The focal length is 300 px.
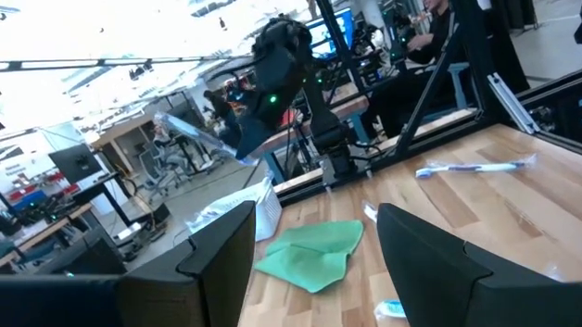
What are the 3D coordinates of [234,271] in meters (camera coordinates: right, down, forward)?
(-0.014, 0.027, 0.074)

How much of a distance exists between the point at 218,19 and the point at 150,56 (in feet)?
3.963

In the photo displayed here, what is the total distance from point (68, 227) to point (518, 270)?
3.941 meters

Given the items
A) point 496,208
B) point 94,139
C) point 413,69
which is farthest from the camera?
point 94,139

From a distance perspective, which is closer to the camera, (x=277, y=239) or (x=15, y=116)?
(x=277, y=239)

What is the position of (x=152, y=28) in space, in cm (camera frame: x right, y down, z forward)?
(-197.9, -193.3, 430.3)

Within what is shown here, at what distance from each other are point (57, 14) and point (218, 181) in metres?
2.790

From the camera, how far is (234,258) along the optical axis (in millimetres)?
73

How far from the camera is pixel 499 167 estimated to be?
50.7 cm

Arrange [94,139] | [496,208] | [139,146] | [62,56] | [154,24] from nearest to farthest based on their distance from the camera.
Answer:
[496,208] → [62,56] → [154,24] → [94,139] → [139,146]

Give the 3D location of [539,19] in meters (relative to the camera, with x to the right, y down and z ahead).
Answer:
(3.560, -2.052, 4.227)

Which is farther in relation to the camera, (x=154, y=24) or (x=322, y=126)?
(x=154, y=24)

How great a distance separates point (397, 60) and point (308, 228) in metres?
1.463

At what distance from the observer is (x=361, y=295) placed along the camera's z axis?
0.400 m

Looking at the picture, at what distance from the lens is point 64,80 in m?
4.349

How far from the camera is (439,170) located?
0.599 m

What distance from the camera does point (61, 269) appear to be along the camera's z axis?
2.692 metres

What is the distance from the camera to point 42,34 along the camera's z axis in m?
3.364

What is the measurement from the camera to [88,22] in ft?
11.932

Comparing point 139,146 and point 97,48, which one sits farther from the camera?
point 139,146

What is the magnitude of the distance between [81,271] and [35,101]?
107.76 inches

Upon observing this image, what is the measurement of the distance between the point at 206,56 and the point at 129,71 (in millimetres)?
1259

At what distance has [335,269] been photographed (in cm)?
46.8
